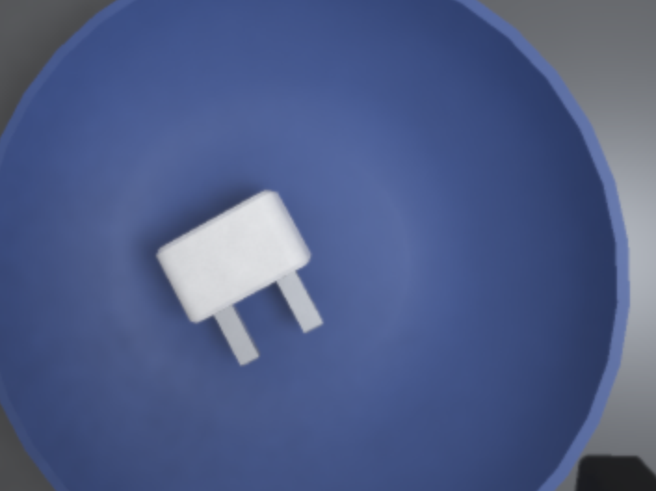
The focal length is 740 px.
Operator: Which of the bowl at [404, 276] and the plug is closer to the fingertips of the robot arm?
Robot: plug
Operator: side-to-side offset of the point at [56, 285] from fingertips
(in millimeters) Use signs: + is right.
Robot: -61
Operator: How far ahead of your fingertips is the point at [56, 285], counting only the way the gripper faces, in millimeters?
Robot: 120
